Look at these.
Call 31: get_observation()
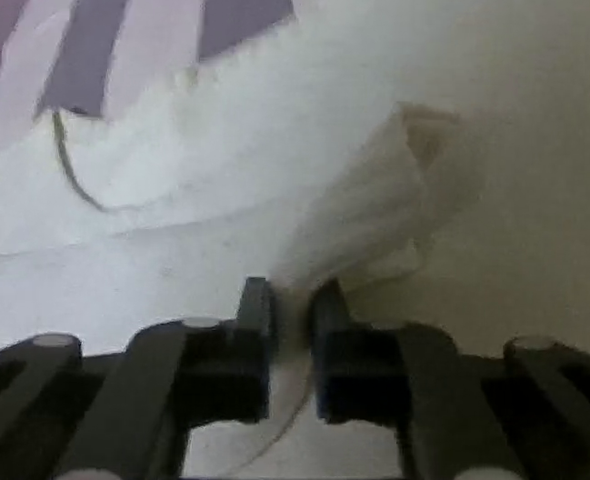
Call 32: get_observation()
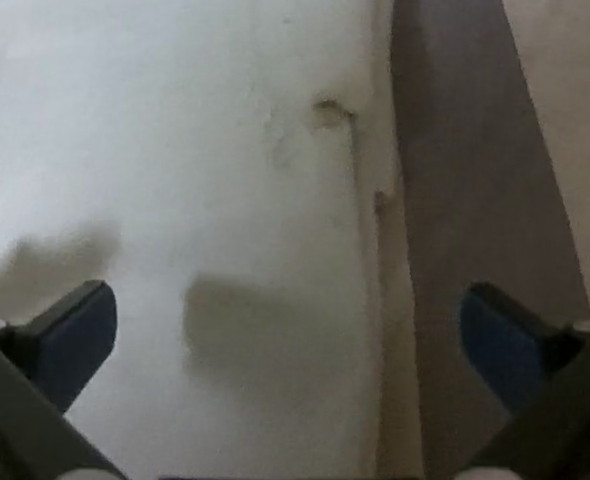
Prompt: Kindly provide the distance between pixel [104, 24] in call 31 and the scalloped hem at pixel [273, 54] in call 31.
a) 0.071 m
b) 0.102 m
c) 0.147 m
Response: c

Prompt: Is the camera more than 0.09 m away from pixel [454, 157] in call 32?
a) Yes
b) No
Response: a

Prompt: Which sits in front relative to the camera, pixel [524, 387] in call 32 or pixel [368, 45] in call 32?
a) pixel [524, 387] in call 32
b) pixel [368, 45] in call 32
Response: a

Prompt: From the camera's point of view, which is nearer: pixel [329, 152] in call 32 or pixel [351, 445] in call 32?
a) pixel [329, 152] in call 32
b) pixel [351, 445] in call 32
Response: b

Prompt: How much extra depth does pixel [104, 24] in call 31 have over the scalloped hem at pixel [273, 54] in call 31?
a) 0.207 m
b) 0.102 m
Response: b

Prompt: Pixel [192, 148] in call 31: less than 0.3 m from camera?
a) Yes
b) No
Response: a

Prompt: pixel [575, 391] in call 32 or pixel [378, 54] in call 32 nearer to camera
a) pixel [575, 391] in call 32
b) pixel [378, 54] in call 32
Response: a

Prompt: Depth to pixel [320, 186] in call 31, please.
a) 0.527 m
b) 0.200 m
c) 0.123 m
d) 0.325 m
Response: b

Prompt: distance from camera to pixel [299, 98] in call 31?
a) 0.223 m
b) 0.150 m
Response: a

